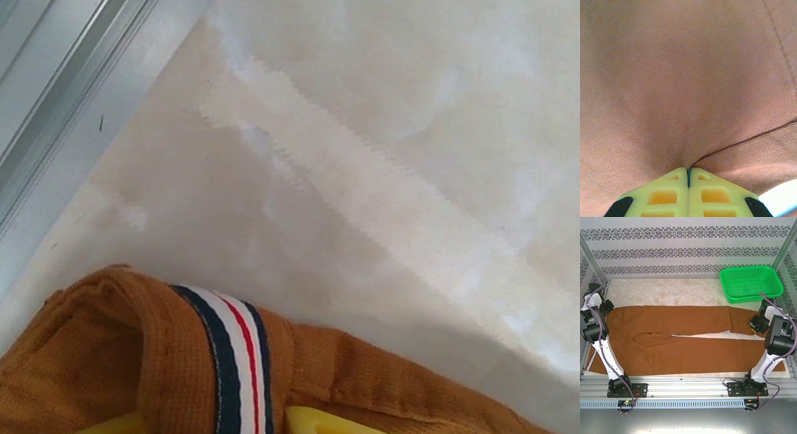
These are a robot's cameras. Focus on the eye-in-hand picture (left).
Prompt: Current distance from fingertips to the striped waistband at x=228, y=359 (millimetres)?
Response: Around 25 millimetres to the striped waistband at x=228, y=359.

